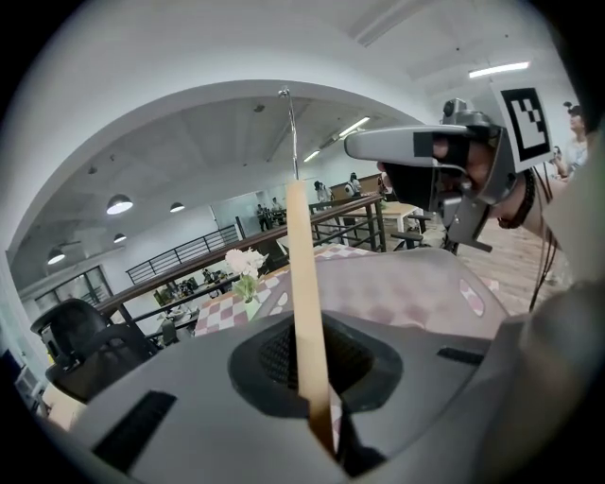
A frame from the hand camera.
The estimated distance from the checked table at column 219, row 315 to the vase at column 251, row 305 is 0.3m.
The checked table at column 219, row 315 has a depth from the camera of 0.6m.
The vector from the point at column 253, row 267 to the point at column 208, row 191 has a length of 6.0m.
Taking depth into account, the point at column 275, row 146 and the point at column 277, row 169 are 1.7m apart.
The point at column 217, row 187 lies at a distance from the point at column 334, row 121 of about 4.8m.
Between the point at column 275, row 146 and the vase at column 251, row 305, the one closer to the camera is the vase at column 251, row 305.
Of the point at column 334, row 121 and the point at column 217, row 187, the one in front from the camera's view is the point at column 334, row 121.
The point at column 253, row 267 is at a depth of 0.4m.
